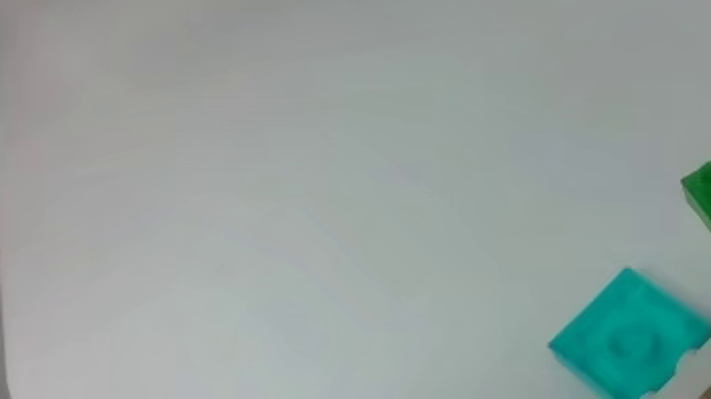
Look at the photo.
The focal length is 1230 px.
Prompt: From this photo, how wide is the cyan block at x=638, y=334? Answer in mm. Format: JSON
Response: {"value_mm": 32}

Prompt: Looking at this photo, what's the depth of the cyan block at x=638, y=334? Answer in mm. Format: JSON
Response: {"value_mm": 330}

